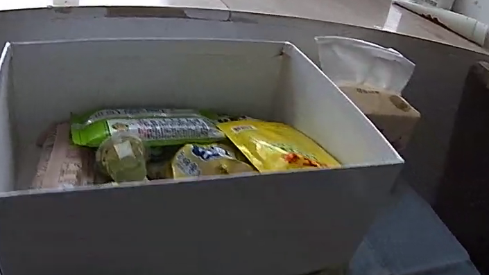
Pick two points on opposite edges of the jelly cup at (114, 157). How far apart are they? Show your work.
Real span ≈ 4.4 cm
Edge pixels: (96, 159), (148, 155)
Apparent span = √((148 − 96)² + (159 − 155)²) = 52 px
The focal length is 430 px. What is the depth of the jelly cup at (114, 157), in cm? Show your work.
Distance from the camera = focal length × real span ÷ apparent span = 430 × 4.4 ÷ 52 = 36.4 cm
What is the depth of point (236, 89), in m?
0.443
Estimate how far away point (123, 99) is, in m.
0.416
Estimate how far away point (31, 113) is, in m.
0.397
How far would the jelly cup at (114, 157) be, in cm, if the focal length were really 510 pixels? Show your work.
Distance from the camera = focal length × real span ÷ apparent span = 510 × 4.4 ÷ 52 = 43.2 cm
